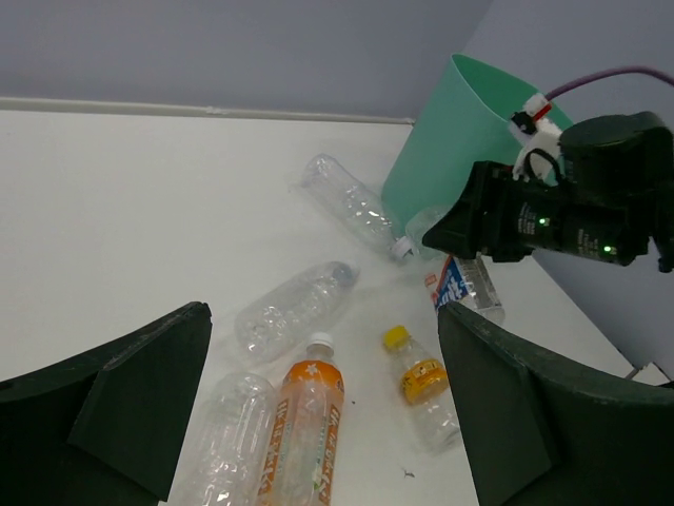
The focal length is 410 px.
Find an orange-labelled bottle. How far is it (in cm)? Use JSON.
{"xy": [306, 432], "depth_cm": 36.2}
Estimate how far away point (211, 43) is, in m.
0.66
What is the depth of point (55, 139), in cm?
54.5
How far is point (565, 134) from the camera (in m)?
0.32
